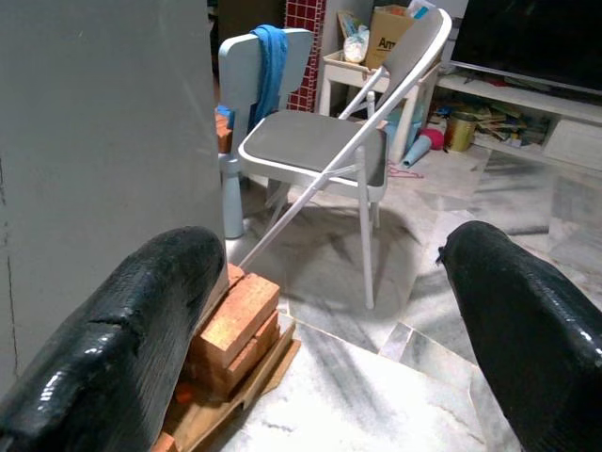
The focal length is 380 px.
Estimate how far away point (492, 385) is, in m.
0.080
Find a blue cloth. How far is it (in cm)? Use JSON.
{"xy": [273, 38], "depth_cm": 97.5}
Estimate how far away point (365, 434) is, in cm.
80.5
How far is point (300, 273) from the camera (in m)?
1.158
